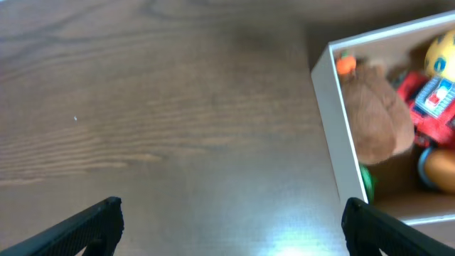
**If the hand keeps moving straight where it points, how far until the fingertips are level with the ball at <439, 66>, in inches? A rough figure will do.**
Looks like 7 inches.

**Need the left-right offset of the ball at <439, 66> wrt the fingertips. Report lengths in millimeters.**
I'd say 227 millimeters right.

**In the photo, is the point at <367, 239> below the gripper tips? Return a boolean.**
True.

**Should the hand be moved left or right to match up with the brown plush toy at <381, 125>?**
Right.

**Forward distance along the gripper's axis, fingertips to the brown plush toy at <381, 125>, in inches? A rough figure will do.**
I'd say 5 inches.

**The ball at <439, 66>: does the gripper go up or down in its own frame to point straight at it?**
For pointing at the ball at <439, 66>, the required vertical shift in the gripper's frame is up.

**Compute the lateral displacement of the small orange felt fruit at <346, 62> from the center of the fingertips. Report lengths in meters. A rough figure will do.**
I'd say 0.13 meters right.

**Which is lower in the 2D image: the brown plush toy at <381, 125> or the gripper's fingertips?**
In the 2D image, the gripper's fingertips appear lower than the brown plush toy at <381, 125>.

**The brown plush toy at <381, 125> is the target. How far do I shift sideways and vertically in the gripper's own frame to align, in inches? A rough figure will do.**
The gripper should go 6 inches right and 1 inch down.

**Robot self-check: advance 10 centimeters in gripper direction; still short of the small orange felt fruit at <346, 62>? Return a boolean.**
True

